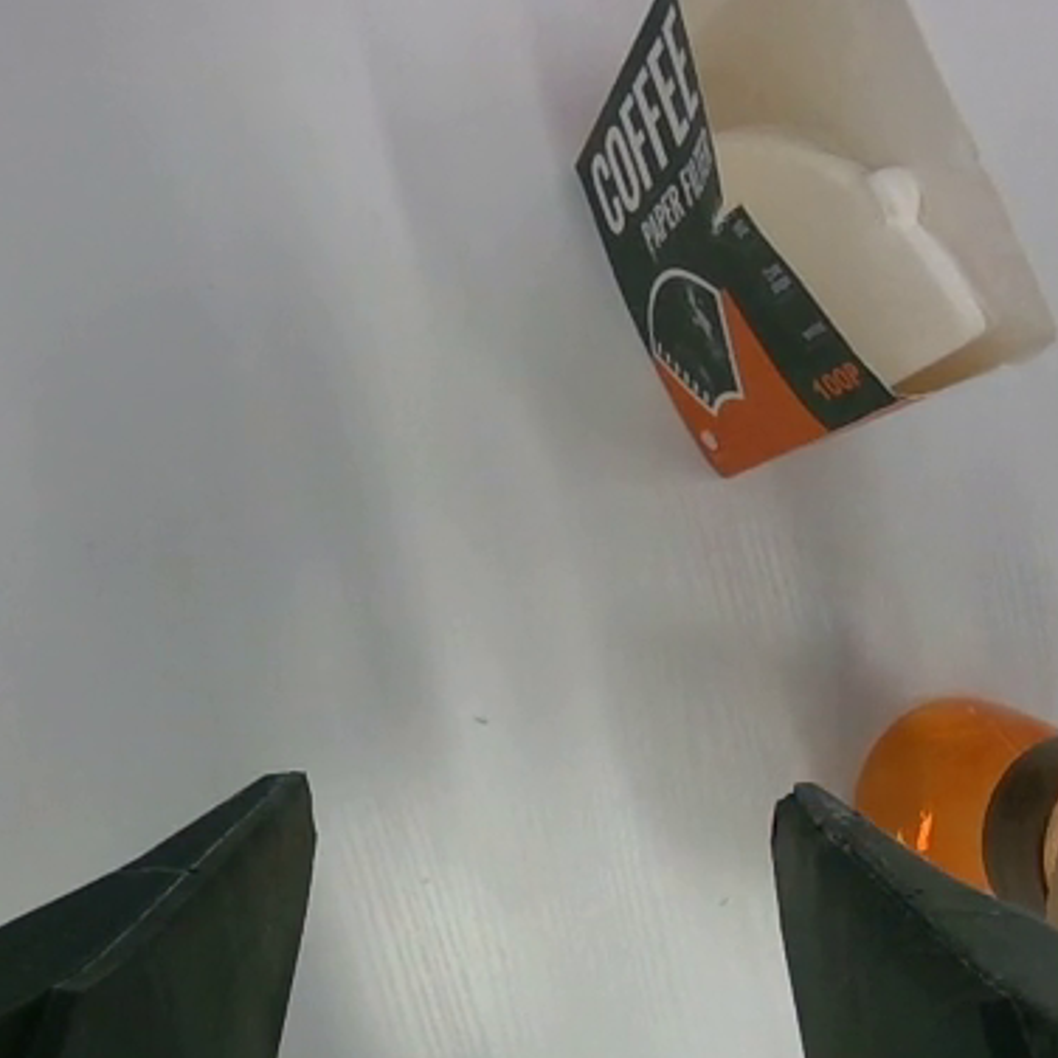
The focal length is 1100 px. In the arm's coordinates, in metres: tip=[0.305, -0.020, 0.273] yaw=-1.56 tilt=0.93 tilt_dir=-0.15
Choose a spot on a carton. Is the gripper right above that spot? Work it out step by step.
Carton: at (755, 142)
Going straight down, the gripper lands at: (398, 751)
Error right in the image: about 0.106 m
Error up in the image: about 0.195 m
Image right, in the arm's axes = (cos(yaw), sin(yaw)) = (cos(-1.56), sin(-1.56)) = (0.011, -1.000)
Image up, in the arm's axes = (-sin(yaw), cos(yaw)) = (1.000, 0.011)
Move = error right * image right + error up * image up = 0.106 * (0.011, -1.000) + 0.195 * (1.000, 0.011) = (0.196, -0.104) m
Target = tip + move = (0.305, -0.020) + (0.196, -0.104) = (0.501, -0.124) m
Distance to move = sqrt(0.196^2 + (-0.104)^2) = 0.222 m
Lined up (within 0.02 m)? 0.222 >= 0.02, so no
